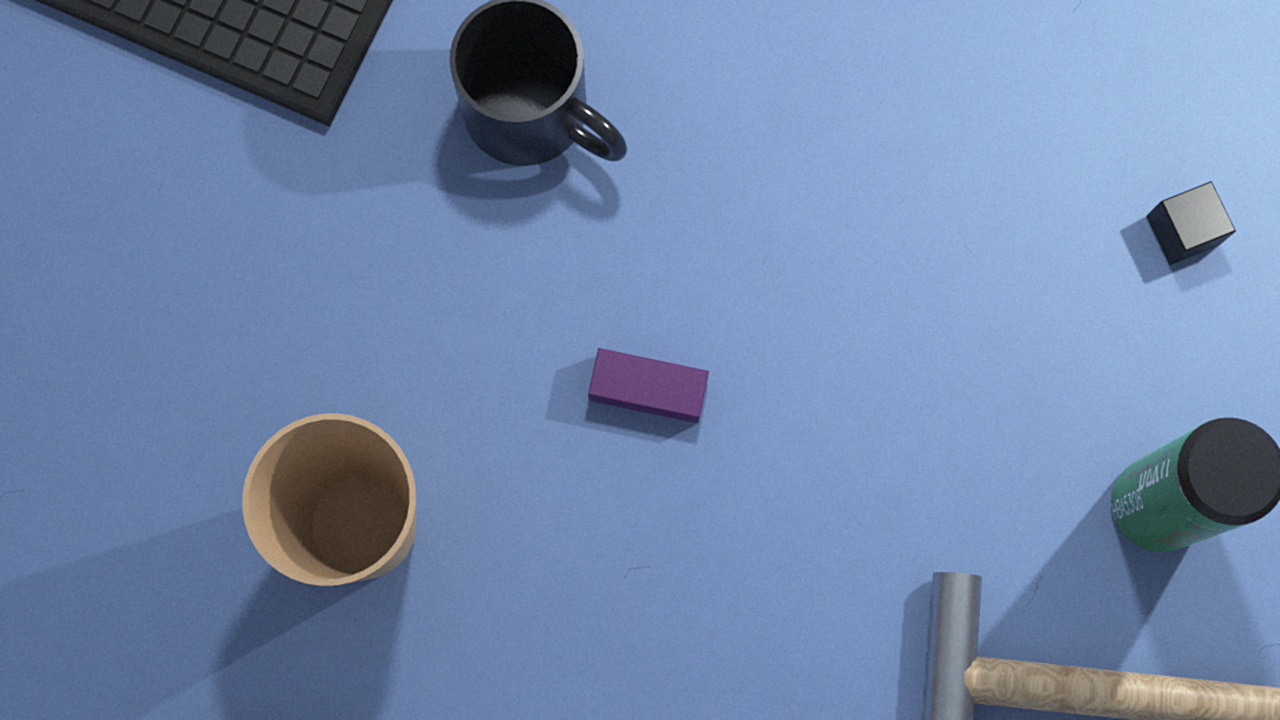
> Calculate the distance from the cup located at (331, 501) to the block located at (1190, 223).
501 mm
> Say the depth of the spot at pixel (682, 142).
1062 mm
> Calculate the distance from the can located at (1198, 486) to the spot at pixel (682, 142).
355 mm
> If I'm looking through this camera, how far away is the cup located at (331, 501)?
1014 mm
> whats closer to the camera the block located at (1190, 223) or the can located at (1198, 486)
The can
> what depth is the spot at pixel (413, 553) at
1013 mm
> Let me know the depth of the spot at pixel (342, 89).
1055 mm
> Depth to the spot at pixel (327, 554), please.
1008 mm
